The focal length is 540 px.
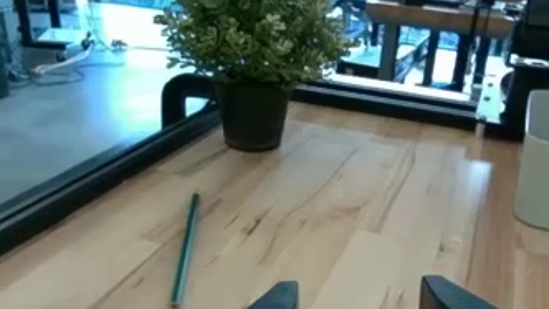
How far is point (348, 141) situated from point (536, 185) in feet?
0.816

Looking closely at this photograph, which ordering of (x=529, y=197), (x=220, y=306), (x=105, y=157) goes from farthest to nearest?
(x=105, y=157)
(x=529, y=197)
(x=220, y=306)

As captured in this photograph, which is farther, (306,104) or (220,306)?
(306,104)

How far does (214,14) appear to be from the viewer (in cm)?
52.4

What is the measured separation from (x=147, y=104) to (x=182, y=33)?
11.004ft

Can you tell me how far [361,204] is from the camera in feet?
1.637

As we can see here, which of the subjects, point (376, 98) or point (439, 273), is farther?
point (376, 98)

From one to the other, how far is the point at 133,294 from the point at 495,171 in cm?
41.4

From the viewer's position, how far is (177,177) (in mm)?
539

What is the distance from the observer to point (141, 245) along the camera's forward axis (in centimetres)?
41.8

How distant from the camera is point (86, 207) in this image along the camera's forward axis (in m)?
0.472

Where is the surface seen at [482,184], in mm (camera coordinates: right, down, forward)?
(218, 31, 549)

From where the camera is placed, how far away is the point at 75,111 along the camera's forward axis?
3.607 m

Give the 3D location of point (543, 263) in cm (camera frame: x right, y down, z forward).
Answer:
(21.7, 8.8, 41.2)

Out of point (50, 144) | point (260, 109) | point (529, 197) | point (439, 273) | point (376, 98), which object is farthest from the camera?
point (50, 144)

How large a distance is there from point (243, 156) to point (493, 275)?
0.299 m

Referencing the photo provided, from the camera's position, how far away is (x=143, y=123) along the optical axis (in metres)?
3.462

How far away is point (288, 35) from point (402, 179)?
186 millimetres

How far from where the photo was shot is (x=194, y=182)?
528 millimetres

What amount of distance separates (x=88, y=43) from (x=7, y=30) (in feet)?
2.746

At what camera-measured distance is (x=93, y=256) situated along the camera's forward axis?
40.1 centimetres

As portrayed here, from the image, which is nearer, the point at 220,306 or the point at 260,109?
the point at 220,306

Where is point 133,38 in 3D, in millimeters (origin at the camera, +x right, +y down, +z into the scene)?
(-1218, -990, 4854)
